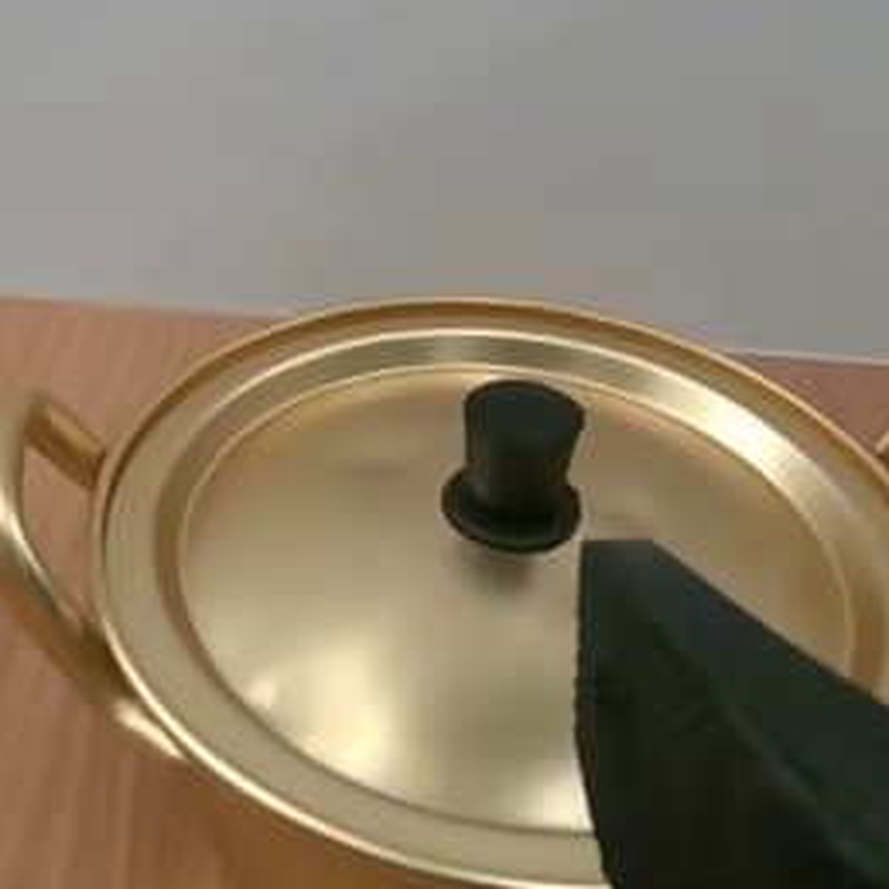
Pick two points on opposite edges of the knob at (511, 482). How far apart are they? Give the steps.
True size ≈ 3.2 cm
Endpoints: (509, 552), (515, 381)
Size in the image = √((515 - 509)² + (552 - 381)²) = 171 px
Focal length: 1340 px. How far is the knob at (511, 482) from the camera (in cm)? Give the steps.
Depth = focal length · true size / size in the image = 1340 · 3.2 / 171 = 25.1 cm
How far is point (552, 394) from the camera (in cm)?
25.2
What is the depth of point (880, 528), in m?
0.26
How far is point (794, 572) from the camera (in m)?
0.25
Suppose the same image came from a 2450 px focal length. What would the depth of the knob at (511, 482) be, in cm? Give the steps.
Depth = focal length · true size / size in the image = 2450 · 3.2 / 171 = 45.8 cm
